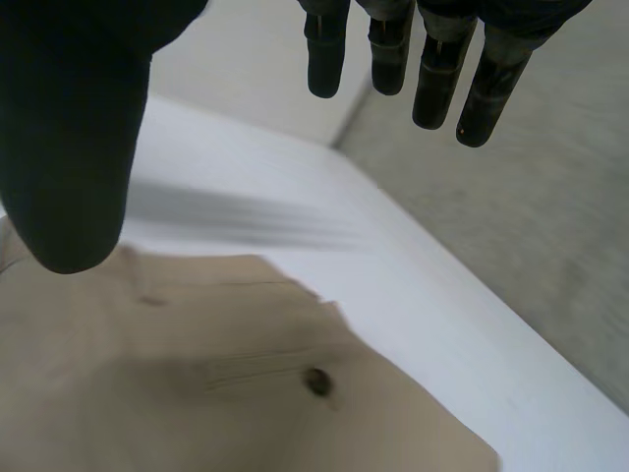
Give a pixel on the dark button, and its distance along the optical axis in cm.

315,382, 29.6cm

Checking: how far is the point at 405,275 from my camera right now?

about 55.4cm

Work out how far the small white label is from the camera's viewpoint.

no small white label in view

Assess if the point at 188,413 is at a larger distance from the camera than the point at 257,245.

no

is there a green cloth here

no

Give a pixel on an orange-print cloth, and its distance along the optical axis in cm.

orange-print cloth not found

